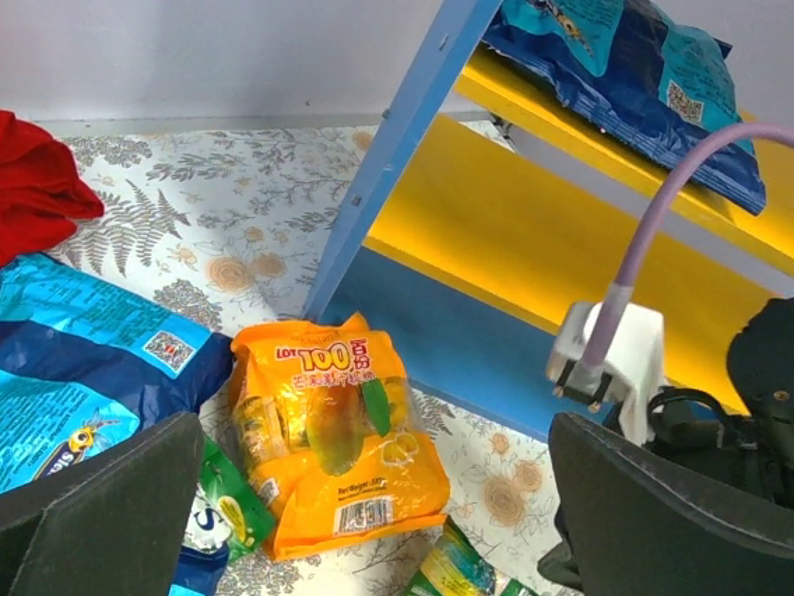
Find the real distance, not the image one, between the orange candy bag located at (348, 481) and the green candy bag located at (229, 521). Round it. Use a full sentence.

The distance of the orange candy bag located at (348, 481) from the green candy bag located at (229, 521) is about 8 centimeters.

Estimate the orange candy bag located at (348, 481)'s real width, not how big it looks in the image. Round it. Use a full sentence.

To fit around the orange candy bag located at (348, 481), the fingers should spread 13 centimeters.

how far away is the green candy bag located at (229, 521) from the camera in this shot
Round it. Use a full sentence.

The estimated depth of the green candy bag located at (229, 521) from the camera is 40 centimeters.

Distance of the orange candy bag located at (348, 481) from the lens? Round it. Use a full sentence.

From where the picture was taken, the orange candy bag located at (348, 481) is about 40 centimeters away.

